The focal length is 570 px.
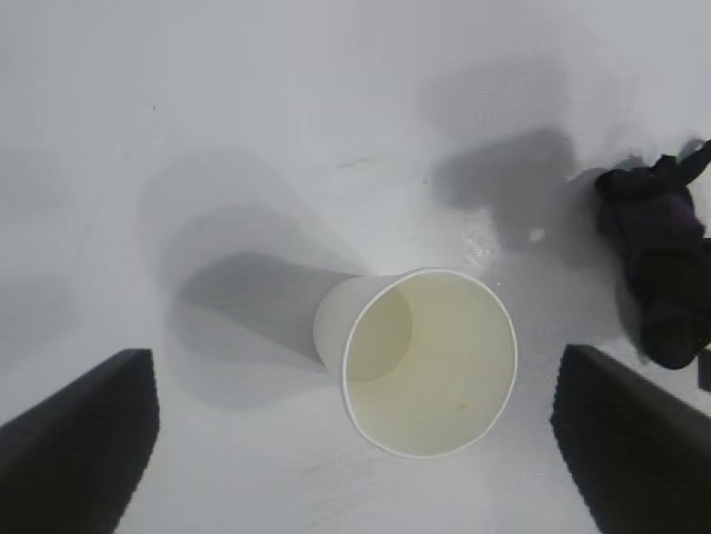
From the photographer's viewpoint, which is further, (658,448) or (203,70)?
(203,70)

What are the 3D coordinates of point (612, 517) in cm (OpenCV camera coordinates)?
(4.4, 4.7, 10.2)

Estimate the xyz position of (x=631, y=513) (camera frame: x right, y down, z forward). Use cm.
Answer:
(4.5, 4.3, 9.6)

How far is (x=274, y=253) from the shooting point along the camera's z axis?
25.3cm

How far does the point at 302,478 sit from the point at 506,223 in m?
0.156

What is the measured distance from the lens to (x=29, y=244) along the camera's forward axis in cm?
22.0

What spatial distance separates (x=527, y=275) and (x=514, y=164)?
0.187ft

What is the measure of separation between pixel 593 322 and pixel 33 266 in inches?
10.47

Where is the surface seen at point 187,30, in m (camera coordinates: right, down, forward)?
(-0.072, -0.091, 0.236)

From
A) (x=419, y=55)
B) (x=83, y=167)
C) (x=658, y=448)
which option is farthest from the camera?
(x=419, y=55)

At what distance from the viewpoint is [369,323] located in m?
0.267

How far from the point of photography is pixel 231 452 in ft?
0.820

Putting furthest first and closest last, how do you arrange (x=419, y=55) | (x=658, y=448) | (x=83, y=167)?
(x=419, y=55) > (x=83, y=167) > (x=658, y=448)

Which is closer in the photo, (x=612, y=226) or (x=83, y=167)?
(x=83, y=167)

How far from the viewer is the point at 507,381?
0.214m

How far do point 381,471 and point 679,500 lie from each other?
0.681 ft

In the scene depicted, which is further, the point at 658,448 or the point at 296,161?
the point at 296,161

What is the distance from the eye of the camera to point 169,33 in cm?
23.4

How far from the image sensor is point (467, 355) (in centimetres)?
23.7

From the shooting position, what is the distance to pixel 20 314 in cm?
22.0

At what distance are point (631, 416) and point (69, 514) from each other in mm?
90

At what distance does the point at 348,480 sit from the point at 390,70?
0.191 m

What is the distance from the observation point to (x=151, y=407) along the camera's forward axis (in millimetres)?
120
